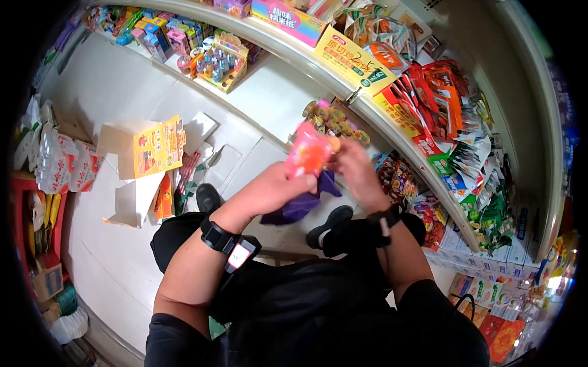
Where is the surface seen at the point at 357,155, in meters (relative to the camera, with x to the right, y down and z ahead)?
(0.121, -0.063, 0.366)

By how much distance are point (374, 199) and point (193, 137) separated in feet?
2.56

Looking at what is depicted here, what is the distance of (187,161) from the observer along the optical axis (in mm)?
747

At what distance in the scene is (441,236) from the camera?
2.627 ft

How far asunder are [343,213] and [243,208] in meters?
0.69

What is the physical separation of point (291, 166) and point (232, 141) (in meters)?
0.65

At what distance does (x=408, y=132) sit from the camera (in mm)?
367

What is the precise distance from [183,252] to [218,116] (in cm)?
76.8

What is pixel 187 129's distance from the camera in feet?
2.46

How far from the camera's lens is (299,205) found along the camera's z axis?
1.000 feet

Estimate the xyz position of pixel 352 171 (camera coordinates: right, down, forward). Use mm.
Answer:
(106, -31, 358)

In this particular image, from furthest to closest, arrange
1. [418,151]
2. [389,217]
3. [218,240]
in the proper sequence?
[418,151] > [389,217] > [218,240]

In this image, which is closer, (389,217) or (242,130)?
(389,217)

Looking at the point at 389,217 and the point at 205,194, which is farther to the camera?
the point at 205,194

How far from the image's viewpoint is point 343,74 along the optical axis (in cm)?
32.9

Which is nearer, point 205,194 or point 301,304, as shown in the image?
point 301,304

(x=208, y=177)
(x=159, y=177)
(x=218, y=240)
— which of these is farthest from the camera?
(x=208, y=177)

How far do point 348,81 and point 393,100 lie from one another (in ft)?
0.33

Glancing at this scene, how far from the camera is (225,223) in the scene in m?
0.27

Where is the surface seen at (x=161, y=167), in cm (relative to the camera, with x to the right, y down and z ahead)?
(-57.3, -8.1, 63.2)

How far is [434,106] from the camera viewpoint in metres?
0.22

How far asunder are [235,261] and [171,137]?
0.64 metres

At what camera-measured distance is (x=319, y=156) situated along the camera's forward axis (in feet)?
0.89
